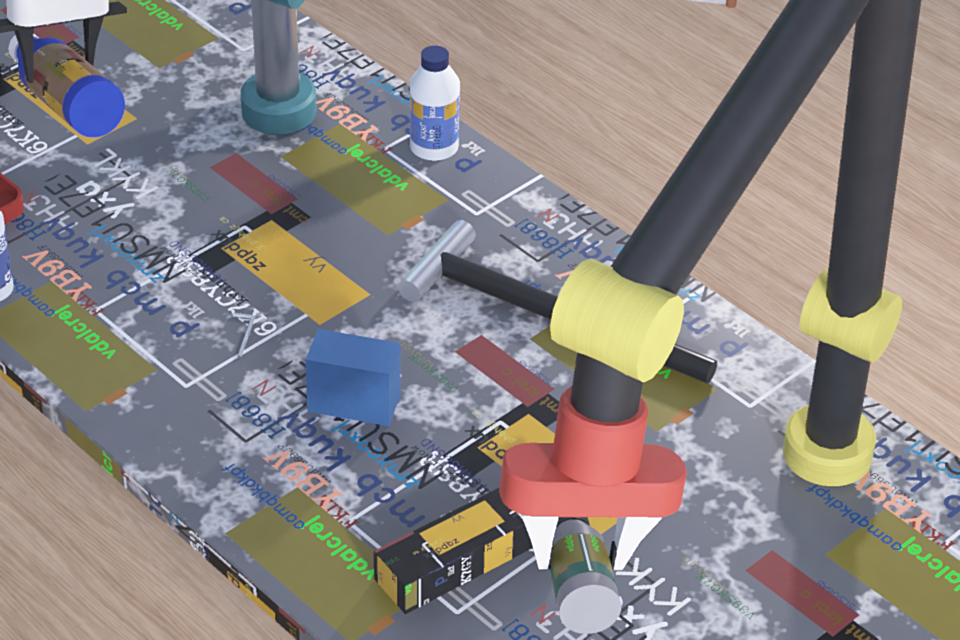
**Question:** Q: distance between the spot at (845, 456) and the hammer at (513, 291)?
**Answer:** 0.39 m

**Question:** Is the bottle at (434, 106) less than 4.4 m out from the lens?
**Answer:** Yes

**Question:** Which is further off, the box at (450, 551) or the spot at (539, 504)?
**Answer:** The box at (450, 551)

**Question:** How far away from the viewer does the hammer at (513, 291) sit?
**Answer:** 2.43 m

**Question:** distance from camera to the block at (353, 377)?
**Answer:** 2.29 m

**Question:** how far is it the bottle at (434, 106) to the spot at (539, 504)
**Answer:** 0.92 m

